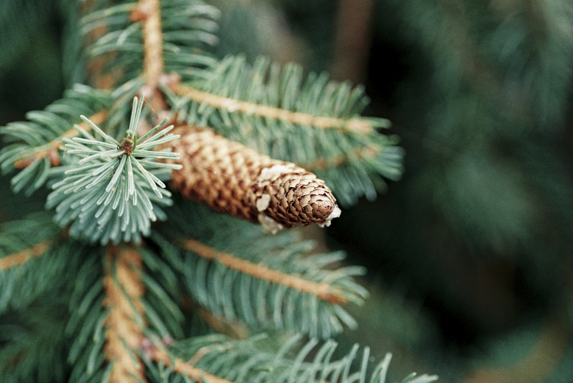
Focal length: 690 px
need width of the pine sprig at (x=259, y=273)
A rough figure will do. 4 cm
1 cm wide hole, the pine cone at (x=248, y=182) pass or not No
What's the biggest dimension of the pine sprig at (x=259, y=273)? A rough figure will do. 10 cm
the depth at the pine cone at (x=248, y=182)? A rough figure will do. 27 cm
